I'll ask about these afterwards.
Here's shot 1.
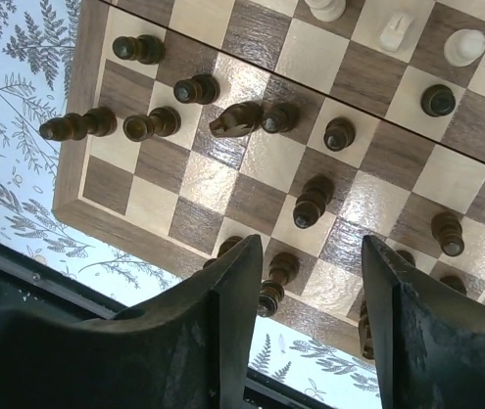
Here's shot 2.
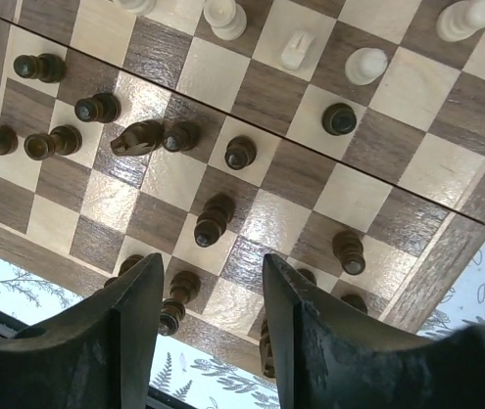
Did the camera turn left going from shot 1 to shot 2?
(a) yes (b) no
b

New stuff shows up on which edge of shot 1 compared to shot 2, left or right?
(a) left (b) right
a

